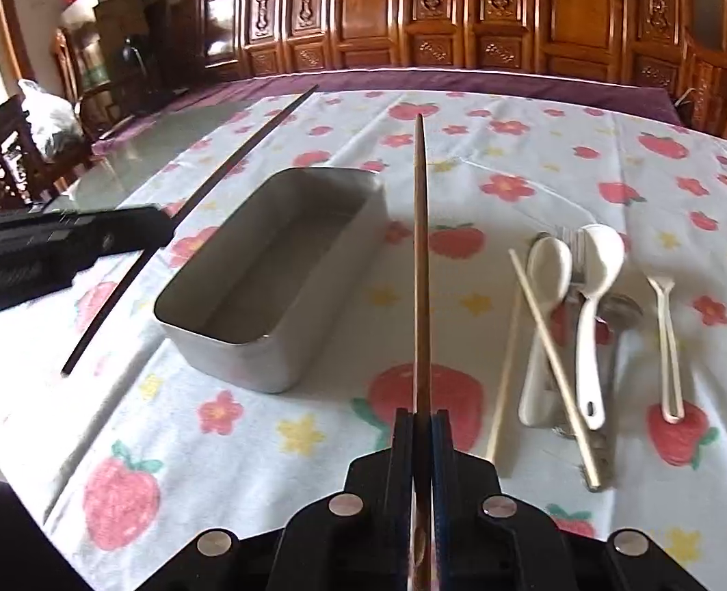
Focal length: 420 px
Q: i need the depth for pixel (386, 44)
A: Roughly 1261 mm.
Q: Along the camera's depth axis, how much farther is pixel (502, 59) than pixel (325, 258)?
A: Roughly 827 mm.
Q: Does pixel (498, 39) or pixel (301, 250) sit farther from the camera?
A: Pixel (498, 39).
